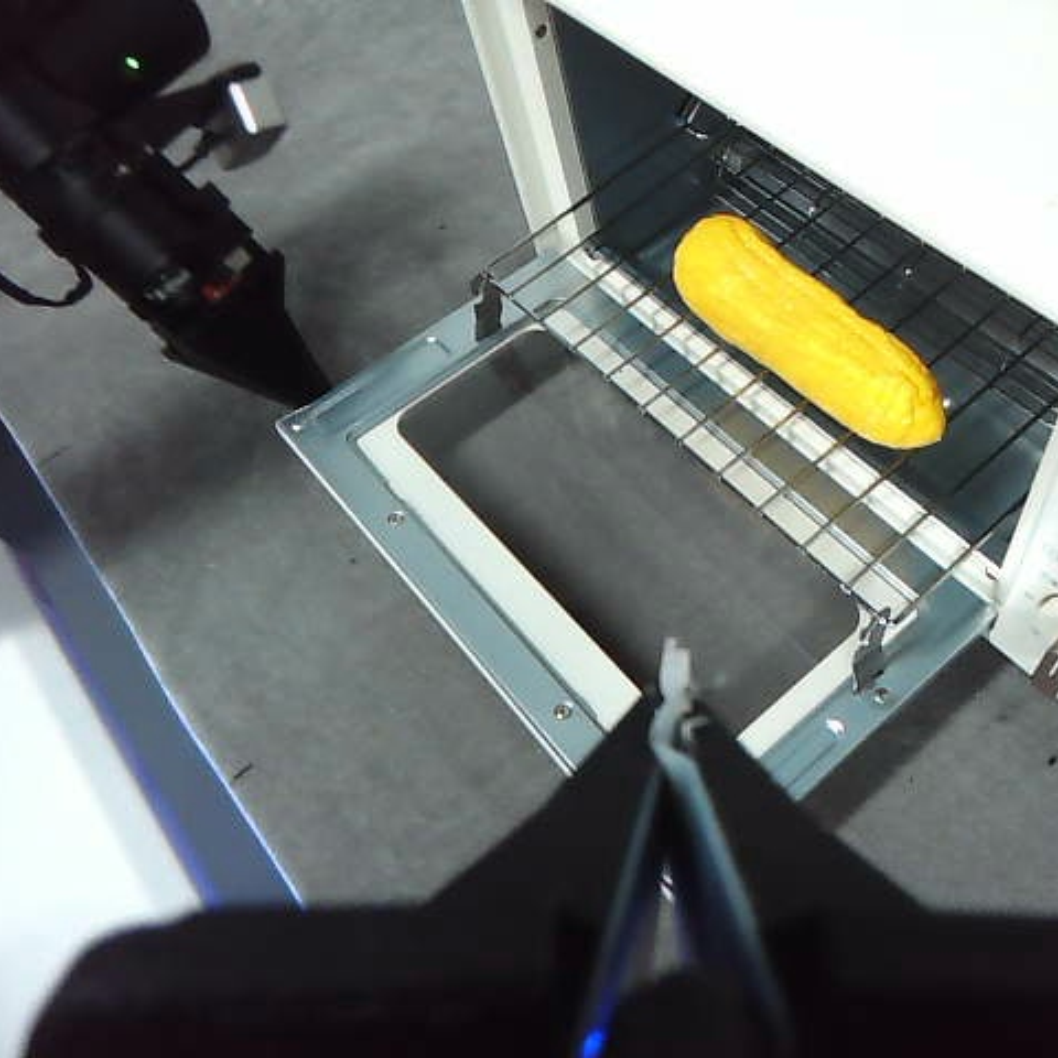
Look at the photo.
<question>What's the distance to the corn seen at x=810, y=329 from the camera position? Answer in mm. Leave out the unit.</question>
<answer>371</answer>
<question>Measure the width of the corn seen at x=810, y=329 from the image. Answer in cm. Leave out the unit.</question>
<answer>3.8</answer>
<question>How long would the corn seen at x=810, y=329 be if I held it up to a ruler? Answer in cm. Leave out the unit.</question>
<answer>13.1</answer>
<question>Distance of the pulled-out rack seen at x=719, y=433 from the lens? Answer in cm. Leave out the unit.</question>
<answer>45.3</answer>
